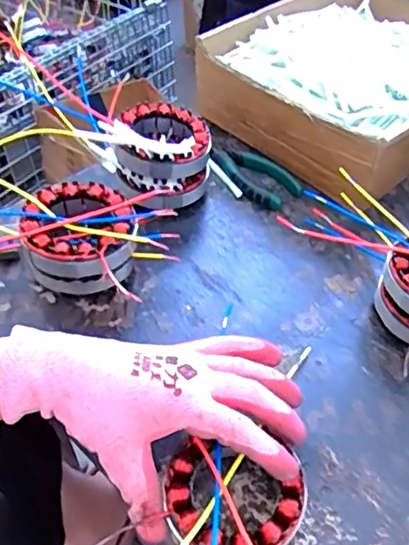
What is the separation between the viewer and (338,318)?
469 mm

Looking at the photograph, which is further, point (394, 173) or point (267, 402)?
point (394, 173)

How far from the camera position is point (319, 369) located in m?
0.436

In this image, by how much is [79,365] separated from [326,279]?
25.1 centimetres

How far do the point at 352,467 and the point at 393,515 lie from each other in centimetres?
4.0

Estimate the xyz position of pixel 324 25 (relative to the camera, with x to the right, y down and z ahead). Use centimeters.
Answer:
(14.3, -29.1, 65.4)

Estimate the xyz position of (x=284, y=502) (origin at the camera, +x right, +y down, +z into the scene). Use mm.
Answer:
(49, 140, 335)

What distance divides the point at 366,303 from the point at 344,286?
0.027 meters

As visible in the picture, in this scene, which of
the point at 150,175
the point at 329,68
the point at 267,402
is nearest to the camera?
the point at 267,402

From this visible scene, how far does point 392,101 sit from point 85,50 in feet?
2.896

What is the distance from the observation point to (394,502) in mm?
365

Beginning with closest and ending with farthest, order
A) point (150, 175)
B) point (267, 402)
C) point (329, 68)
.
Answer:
point (267, 402) → point (150, 175) → point (329, 68)

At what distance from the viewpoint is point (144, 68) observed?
4.483 feet

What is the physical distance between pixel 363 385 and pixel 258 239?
0.173 m

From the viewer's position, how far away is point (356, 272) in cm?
50.3

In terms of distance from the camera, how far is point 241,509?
0.363 m

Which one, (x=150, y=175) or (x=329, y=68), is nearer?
(x=150, y=175)

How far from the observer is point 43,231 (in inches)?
17.14

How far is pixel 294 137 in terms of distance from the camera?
0.549m

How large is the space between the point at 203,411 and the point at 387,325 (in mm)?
210

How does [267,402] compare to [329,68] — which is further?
[329,68]

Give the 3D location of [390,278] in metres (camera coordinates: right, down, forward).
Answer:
(0.146, 0.005, 0.424)

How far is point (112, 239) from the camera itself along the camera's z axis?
1.417 ft
